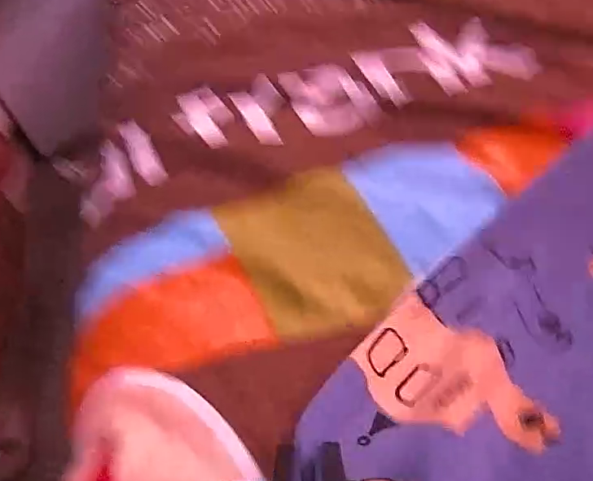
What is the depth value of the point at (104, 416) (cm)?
around 21.8 cm

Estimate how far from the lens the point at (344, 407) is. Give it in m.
around 0.192 m

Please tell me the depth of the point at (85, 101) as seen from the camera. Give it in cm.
around 124.3 cm

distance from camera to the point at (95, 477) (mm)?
around 199 mm

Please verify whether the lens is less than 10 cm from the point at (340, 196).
no

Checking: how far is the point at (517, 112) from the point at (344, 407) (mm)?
around 191 mm

